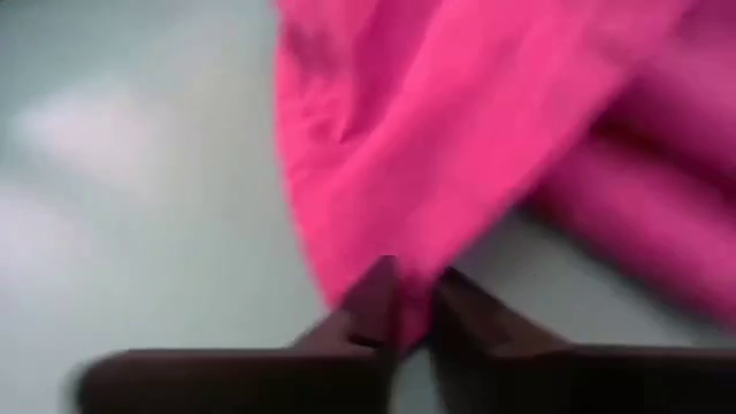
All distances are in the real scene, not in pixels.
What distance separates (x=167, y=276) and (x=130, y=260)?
0.095 ft

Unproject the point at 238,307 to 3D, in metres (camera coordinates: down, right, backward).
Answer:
(0.040, -0.054, -0.151)

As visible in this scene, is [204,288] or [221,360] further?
[204,288]

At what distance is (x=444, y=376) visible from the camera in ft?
0.274

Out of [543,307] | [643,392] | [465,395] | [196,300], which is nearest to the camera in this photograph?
[643,392]

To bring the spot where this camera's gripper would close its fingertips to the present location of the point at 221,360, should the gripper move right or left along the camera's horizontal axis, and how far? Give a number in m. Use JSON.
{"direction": "left", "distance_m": 0.025}

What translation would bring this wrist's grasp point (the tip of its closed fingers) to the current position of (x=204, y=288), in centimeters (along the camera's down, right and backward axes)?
(1.7, -8.4, -5.4)

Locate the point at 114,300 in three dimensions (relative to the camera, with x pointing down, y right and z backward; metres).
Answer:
(0.044, -0.123, -0.176)

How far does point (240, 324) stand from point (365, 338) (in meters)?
0.102

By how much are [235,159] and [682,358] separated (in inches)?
7.85

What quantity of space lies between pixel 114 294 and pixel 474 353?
0.600ft

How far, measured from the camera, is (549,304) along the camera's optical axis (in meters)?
0.109

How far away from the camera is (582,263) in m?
0.103

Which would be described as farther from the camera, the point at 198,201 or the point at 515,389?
the point at 198,201

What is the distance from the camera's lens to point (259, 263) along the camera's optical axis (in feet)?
0.526

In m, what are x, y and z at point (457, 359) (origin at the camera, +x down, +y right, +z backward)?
(0.030, 0.017, -0.074)

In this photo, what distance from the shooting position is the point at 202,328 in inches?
5.96

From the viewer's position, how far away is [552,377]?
0.137 feet

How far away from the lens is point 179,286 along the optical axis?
16.9 centimetres

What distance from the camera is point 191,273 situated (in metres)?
0.171

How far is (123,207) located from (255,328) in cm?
12.4

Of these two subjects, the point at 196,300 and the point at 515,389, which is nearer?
the point at 515,389

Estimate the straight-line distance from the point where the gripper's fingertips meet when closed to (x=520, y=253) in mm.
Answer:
35

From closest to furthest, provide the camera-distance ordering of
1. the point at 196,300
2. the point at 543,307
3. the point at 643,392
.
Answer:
the point at 643,392
the point at 543,307
the point at 196,300

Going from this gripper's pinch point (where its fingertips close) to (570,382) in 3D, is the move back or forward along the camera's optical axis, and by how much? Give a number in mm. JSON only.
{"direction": "back", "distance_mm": 71}

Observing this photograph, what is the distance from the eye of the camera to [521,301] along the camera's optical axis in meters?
0.110
